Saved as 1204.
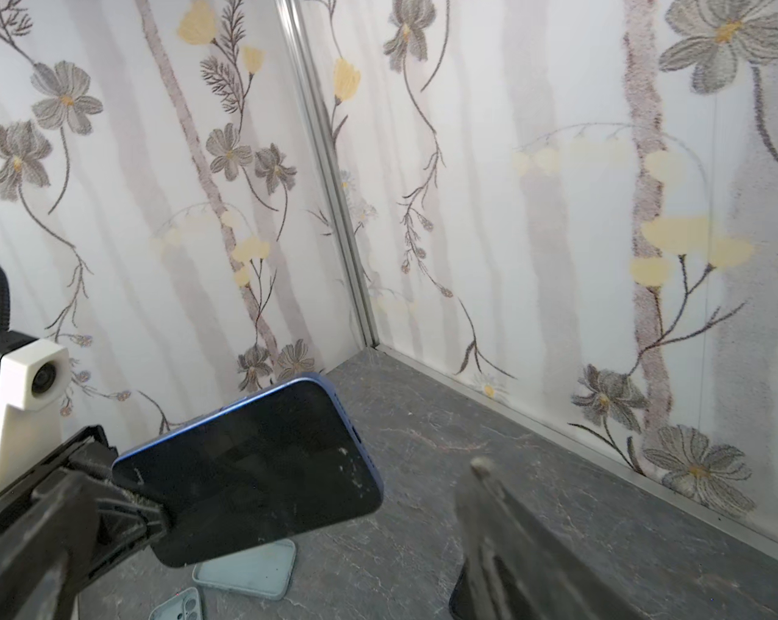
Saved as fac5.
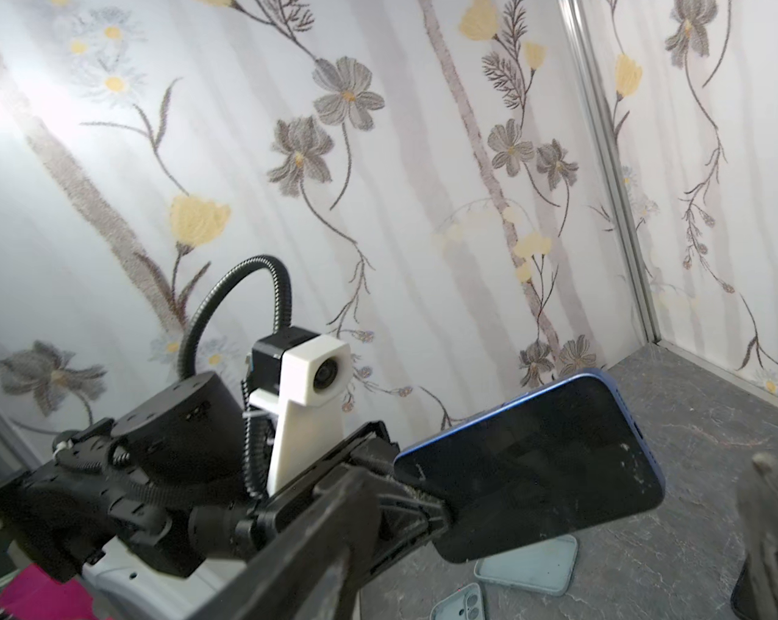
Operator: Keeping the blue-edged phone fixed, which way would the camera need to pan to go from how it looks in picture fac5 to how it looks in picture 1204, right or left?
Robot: right
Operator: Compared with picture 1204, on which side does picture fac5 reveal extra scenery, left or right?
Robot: left
